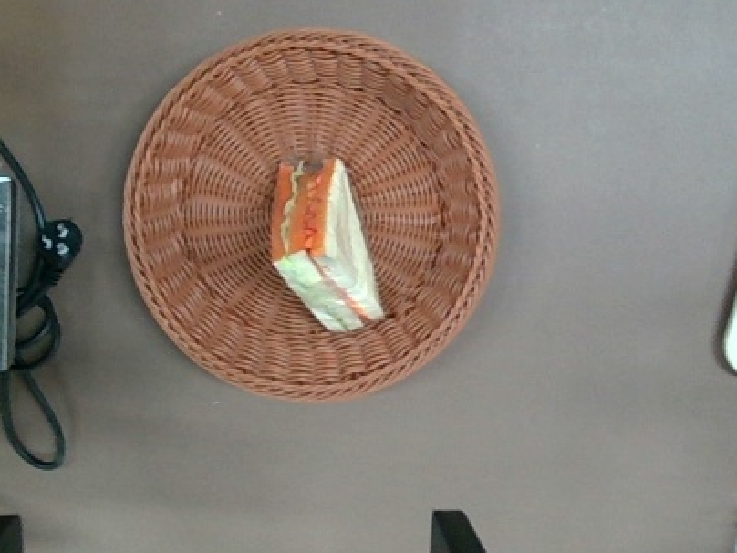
the round reddish-brown basket near [197, 296] span across (centimetres) = 29
which nearer the sandwich near [323, 245] or the round reddish-brown basket near [197, 296] = sandwich
